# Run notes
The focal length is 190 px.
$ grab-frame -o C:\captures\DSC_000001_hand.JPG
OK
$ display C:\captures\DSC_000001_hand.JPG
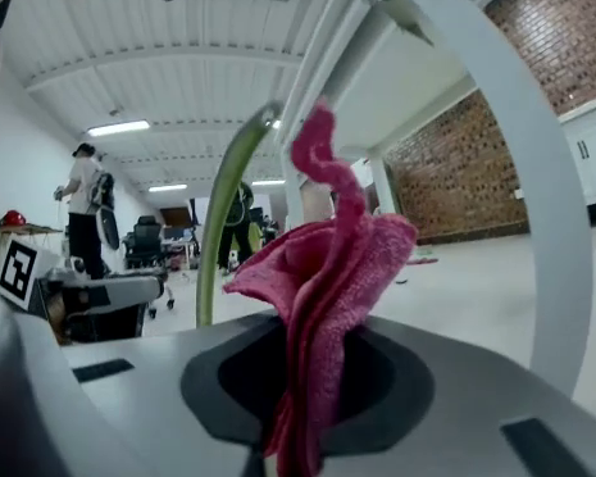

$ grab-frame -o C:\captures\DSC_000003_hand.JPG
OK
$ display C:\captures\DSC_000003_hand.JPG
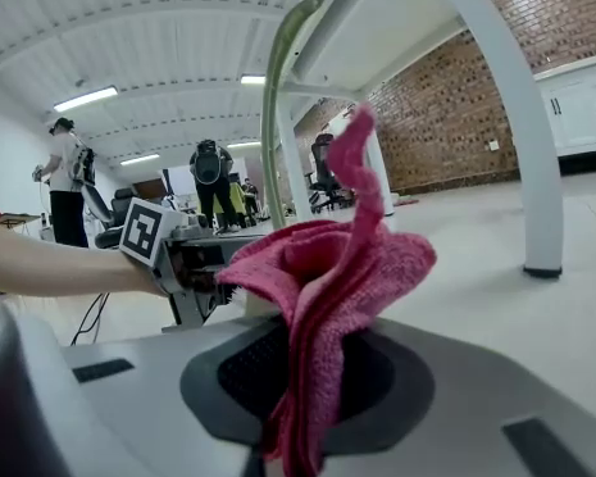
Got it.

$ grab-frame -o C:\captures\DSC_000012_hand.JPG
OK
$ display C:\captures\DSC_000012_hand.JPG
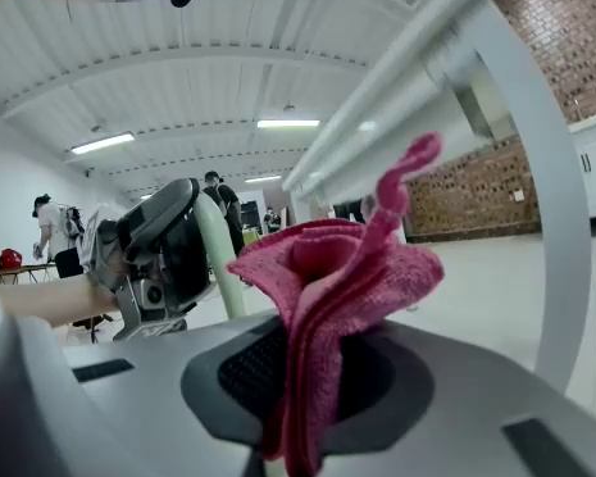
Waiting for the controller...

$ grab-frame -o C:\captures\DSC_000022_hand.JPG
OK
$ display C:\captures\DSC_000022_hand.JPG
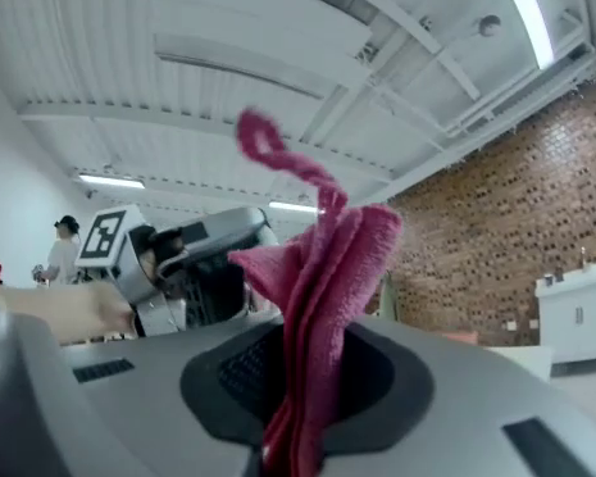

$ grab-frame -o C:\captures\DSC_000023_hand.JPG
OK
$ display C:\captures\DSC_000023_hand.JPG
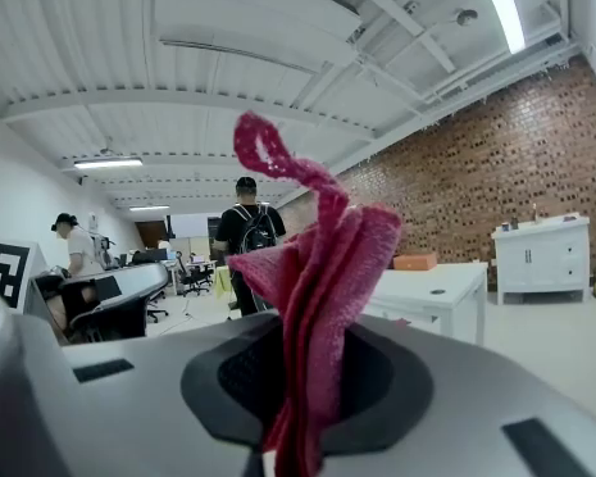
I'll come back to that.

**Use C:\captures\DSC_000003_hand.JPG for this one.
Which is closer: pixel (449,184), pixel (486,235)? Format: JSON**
{"estimate": "pixel (486,235)"}

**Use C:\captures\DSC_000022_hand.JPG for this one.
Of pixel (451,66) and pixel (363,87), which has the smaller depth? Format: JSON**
{"estimate": "pixel (451,66)"}

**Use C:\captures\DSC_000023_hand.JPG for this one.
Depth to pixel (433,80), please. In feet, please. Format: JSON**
{"estimate_ft": 5.5}

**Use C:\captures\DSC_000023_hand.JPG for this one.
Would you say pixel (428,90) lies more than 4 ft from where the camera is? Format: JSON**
{"estimate": true}

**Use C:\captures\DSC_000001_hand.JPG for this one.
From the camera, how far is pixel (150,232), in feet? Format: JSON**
{"estimate_ft": 10.2}

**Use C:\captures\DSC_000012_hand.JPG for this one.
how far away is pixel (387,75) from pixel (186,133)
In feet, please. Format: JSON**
{"estimate_ft": 13.2}

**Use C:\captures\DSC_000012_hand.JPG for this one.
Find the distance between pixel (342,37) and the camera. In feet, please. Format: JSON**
{"estimate_ft": 5.5}

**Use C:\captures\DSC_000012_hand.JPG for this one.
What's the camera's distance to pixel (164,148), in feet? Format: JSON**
{"estimate_ft": 11.5}

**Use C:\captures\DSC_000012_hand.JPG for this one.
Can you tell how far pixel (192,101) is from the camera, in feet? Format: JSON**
{"estimate_ft": 8.0}

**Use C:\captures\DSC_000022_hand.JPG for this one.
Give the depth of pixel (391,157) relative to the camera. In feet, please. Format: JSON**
{"estimate_ft": 8.5}

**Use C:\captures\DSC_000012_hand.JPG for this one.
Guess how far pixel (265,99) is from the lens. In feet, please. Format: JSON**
{"estimate_ft": 9.3}

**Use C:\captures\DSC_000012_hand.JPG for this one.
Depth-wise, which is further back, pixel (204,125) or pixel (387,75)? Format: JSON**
{"estimate": "pixel (204,125)"}

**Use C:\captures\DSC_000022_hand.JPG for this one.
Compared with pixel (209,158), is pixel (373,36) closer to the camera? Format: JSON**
{"estimate": true}

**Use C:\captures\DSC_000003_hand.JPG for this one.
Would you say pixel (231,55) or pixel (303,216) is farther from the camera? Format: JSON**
{"estimate": "pixel (231,55)"}

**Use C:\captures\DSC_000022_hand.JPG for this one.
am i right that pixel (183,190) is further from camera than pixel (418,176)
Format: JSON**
{"estimate": true}

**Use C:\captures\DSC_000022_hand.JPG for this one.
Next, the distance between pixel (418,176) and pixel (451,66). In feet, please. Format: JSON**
{"estimate_ft": 5.4}

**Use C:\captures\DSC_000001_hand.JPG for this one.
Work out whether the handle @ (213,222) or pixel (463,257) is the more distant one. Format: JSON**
{"estimate": "pixel (463,257)"}

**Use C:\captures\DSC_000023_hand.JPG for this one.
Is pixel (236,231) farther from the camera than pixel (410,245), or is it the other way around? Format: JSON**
{"estimate": "pixel (410,245)"}

